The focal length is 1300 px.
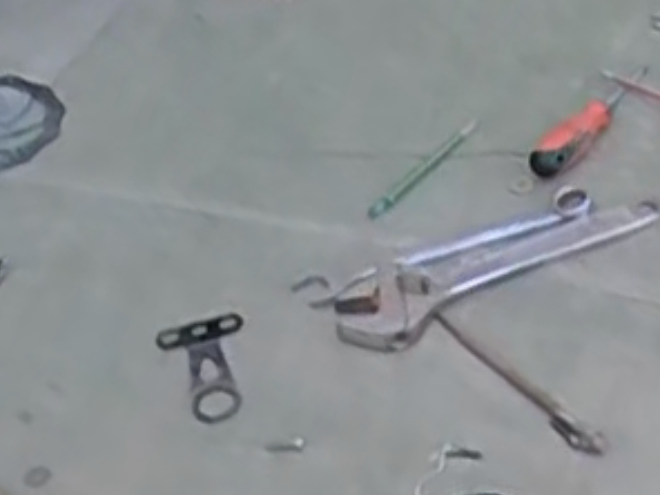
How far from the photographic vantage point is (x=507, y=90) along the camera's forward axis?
47.28 inches

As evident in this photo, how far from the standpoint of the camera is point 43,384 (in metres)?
0.95

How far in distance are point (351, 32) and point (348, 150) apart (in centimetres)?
21.8

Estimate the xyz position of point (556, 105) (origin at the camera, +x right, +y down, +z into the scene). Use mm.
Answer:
(206, -129, 1174)

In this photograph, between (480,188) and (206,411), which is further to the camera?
(480,188)

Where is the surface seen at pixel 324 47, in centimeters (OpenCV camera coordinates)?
(-0.5, -19.8, 129.6)

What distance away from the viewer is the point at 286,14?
1331 mm

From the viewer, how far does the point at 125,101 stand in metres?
1.22

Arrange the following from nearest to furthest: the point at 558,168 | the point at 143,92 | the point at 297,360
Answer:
the point at 297,360 → the point at 558,168 → the point at 143,92

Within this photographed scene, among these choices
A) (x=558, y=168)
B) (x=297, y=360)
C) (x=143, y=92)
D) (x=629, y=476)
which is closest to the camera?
(x=629, y=476)

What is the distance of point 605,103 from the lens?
112.6 centimetres

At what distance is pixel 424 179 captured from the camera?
43.26 inches

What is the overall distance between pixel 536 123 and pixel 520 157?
0.05 metres

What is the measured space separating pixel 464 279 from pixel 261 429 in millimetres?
208

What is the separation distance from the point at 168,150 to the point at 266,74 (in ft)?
0.52

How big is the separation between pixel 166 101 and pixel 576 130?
38.0cm

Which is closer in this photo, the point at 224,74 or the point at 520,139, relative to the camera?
the point at 520,139

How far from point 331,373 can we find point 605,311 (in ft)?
0.71

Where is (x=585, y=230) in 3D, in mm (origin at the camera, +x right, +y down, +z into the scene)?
(208, -14, 1050)

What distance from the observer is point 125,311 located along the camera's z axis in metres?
0.99

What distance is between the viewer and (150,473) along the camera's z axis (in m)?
0.89

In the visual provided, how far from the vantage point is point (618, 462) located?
85.3 cm
